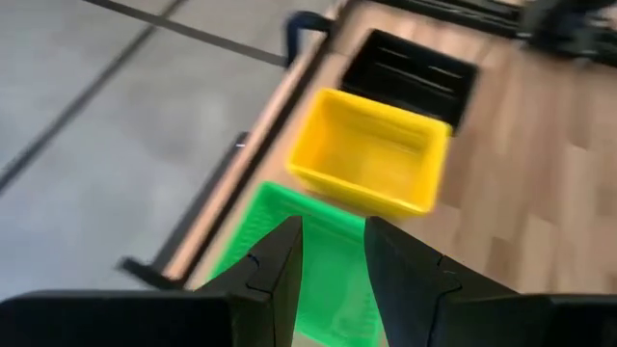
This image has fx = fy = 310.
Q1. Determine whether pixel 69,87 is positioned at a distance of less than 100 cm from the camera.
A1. no

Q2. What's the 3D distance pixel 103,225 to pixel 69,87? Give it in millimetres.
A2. 859 mm

